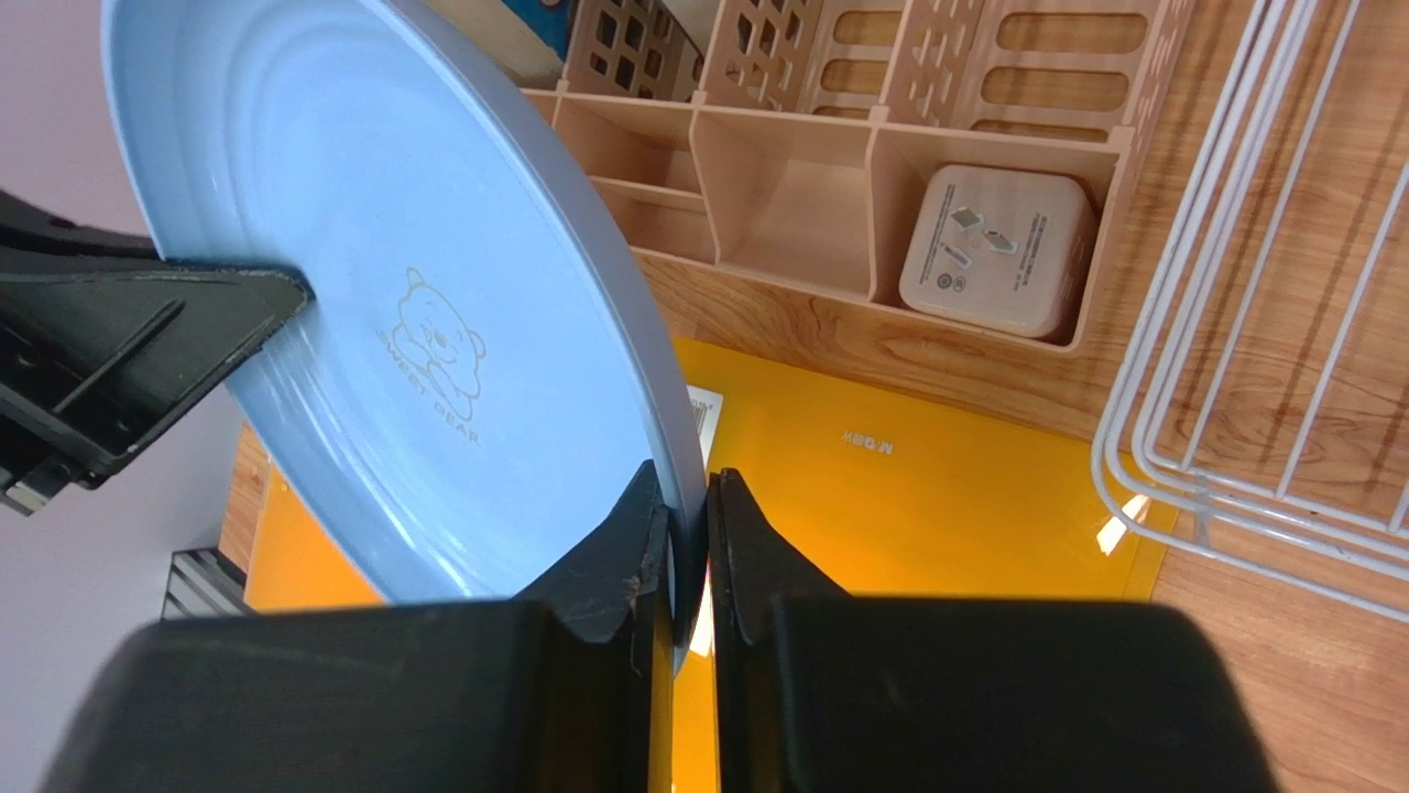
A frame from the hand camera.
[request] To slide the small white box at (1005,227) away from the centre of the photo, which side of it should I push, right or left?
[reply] Left.
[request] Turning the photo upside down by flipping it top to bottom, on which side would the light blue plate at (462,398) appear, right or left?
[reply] Left.
